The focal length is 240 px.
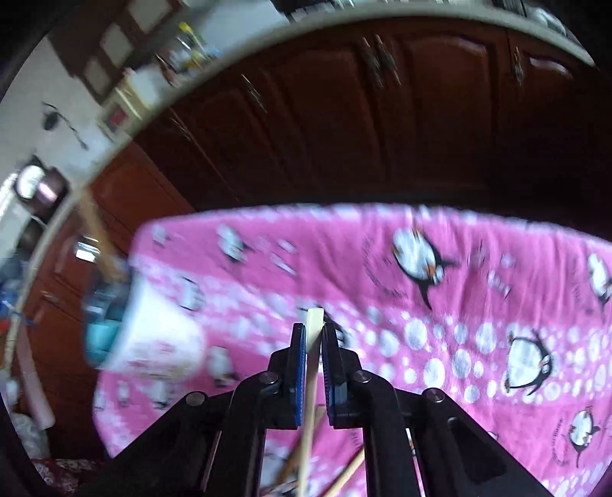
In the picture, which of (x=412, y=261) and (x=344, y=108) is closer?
(x=412, y=261)

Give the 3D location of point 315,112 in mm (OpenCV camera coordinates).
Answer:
(22, -510, 633)

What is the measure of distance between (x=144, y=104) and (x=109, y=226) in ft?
2.303

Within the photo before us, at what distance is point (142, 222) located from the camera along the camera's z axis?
3.267 feet

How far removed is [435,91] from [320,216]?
62.0cm

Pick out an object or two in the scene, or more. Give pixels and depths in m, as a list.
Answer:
- pale chopstick [312,367]: 0.116 m

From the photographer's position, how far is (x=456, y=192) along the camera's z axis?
2.382ft

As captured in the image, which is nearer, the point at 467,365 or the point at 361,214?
the point at 467,365

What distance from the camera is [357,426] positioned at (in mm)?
68

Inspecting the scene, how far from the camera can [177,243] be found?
29.9 centimetres

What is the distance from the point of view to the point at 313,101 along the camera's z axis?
0.598 meters

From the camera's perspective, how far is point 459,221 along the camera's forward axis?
0.151 metres

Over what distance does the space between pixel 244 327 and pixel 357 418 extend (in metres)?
0.187

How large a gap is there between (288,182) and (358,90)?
1.665 ft

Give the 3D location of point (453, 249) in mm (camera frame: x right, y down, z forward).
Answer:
(105, -16, 147)

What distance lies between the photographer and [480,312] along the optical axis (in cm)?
14.0

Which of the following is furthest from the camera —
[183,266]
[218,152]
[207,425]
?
[218,152]

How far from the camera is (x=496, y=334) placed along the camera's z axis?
0.432ft
